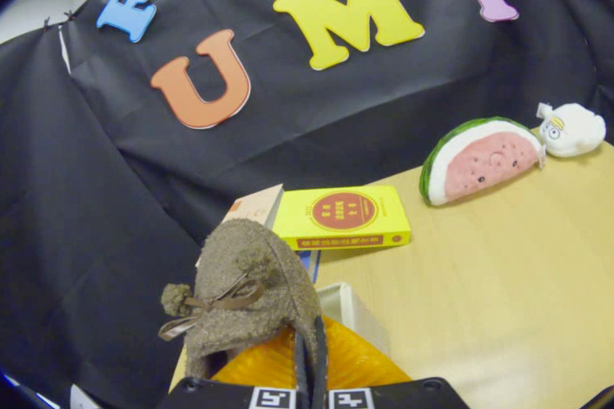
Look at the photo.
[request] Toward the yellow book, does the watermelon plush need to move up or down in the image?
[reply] Down.
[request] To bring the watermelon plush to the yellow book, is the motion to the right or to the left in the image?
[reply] Left.
